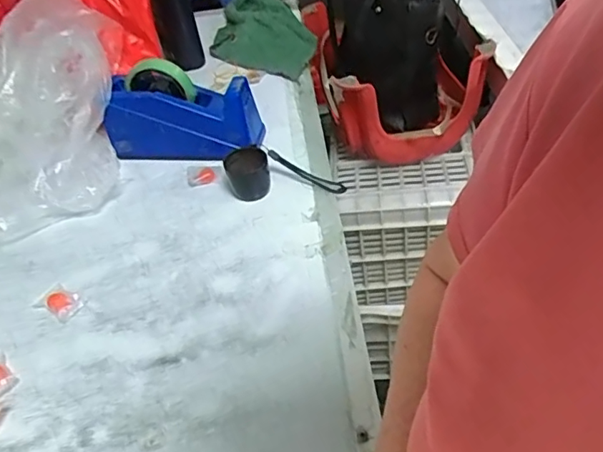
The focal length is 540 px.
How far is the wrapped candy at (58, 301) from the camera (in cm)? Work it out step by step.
Edge pixels: (43, 294), (76, 312)
True span: about 4.0 cm
Span in pixels = sqrt((76 - 43)^2 + (312 - 294)^2) = 38 px
Depth = focal length * true span / span in pixels = 540 * 4.0 / 38 = 56.8 cm
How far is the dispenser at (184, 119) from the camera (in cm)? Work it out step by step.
Edge pixels: (103, 122), (263, 123)
True span: about 21.5 cm
Span in pixels = sqrt((263 - 103)^2 + (123 - 122)^2) = 160 px
Depth = focal length * true span / span in pixels = 540 * 21.5 / 160 = 72.6 cm
